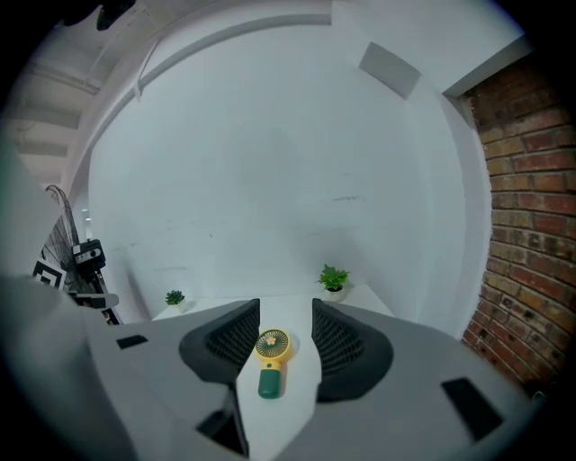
<question>Could you estimate how far the spot at pixel [270, 175] is from the camera? Give it in m.</question>
<answer>0.390 m</answer>
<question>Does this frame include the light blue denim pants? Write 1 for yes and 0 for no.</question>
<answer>0</answer>
<question>Do you have the fan in sight? Write 1 for yes and 0 for no.</question>
<answer>1</answer>
<question>Compute the depth of the spot at pixel [224, 152] in camera coordinates. Give it in m.</question>
<answer>0.388 m</answer>
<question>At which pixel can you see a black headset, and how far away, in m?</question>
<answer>black headset not found</answer>
